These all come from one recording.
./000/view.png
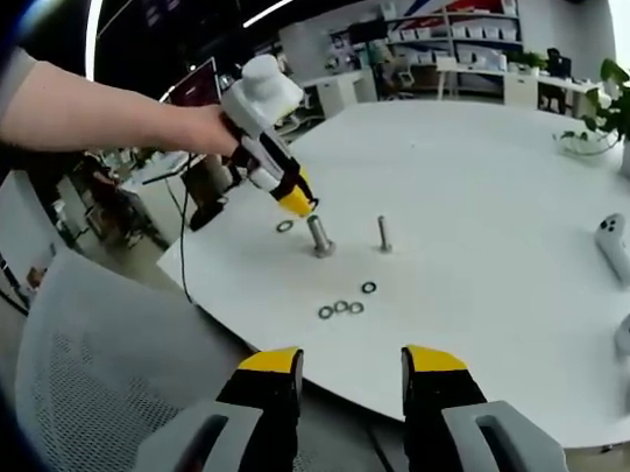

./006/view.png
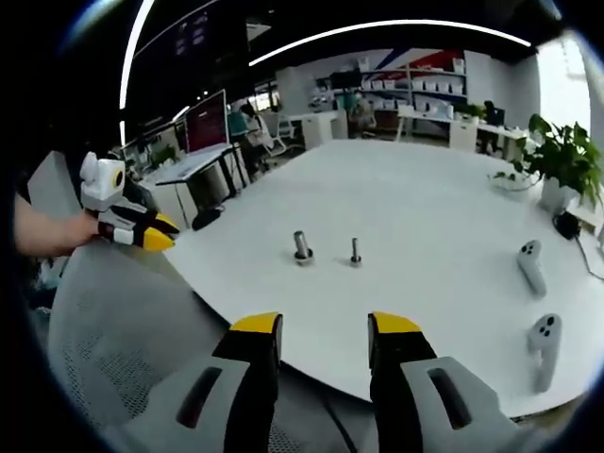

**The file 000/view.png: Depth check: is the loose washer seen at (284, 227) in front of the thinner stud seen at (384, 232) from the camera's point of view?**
no

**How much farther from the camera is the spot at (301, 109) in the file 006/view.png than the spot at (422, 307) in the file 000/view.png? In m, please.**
4.821 metres

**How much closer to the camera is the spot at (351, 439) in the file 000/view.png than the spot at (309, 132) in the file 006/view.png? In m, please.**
3.330 metres

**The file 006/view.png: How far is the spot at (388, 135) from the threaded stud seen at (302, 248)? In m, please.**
about 4.900 metres

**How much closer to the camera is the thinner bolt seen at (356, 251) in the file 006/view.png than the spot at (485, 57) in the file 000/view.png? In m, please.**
1.586 metres

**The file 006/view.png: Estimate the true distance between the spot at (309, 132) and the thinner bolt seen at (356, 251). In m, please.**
about 3.667 metres

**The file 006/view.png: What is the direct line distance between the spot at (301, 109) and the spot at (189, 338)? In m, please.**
about 6.018 metres

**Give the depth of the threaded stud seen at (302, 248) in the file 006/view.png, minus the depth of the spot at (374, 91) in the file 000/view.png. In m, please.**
-3.178 metres

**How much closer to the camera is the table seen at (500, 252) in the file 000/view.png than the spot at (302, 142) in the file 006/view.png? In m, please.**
3.631 metres

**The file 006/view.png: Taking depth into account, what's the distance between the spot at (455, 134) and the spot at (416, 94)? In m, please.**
about 2.769 metres

